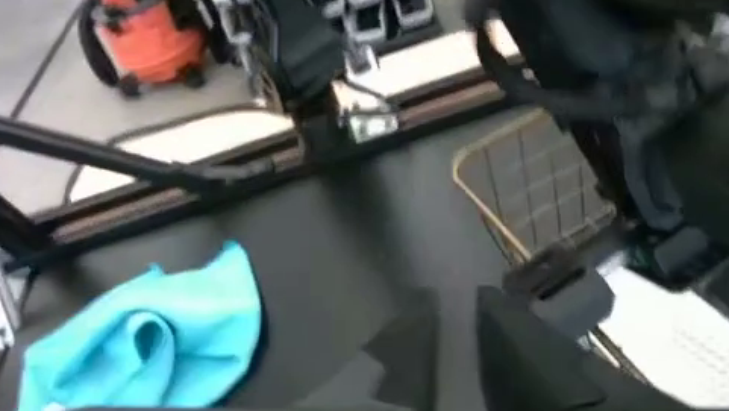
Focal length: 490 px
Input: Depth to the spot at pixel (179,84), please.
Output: 8.4 ft.
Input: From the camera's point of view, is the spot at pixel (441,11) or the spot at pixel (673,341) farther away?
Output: The spot at pixel (441,11).
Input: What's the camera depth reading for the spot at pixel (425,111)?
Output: 1.8 ft.
